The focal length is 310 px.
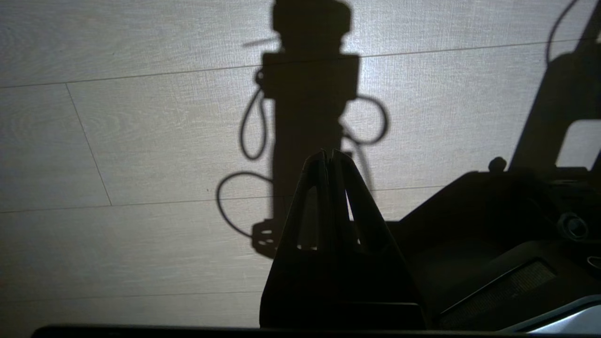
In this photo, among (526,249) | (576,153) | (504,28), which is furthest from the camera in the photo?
(576,153)

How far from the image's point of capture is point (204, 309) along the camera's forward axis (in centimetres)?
59.0

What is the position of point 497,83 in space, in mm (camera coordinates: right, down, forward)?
(263, -117, 407)

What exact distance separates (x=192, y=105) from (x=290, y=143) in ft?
0.487

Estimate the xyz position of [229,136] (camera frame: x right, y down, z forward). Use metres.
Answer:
(-0.104, -0.051, 0.446)

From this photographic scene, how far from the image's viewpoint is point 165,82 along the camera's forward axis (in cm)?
41.9

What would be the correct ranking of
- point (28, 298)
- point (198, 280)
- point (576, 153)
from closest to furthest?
point (576, 153), point (198, 280), point (28, 298)

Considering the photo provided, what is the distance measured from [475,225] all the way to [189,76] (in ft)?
1.597

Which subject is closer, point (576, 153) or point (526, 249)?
point (526, 249)

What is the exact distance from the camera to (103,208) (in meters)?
0.506

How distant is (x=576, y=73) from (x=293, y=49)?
37.3 centimetres

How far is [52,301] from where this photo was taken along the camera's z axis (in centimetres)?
60.3

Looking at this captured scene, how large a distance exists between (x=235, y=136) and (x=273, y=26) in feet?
0.519

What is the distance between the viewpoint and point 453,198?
1.557 feet

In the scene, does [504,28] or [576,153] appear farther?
[576,153]

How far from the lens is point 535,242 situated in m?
0.304

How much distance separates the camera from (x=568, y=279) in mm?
258

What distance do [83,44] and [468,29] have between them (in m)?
0.500

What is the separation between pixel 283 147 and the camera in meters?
0.451

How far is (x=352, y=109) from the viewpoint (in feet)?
1.399

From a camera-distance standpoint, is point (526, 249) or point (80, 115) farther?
point (80, 115)

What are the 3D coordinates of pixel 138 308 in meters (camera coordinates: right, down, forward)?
(-0.320, 0.271, 0.598)

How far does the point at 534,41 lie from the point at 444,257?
32.0cm
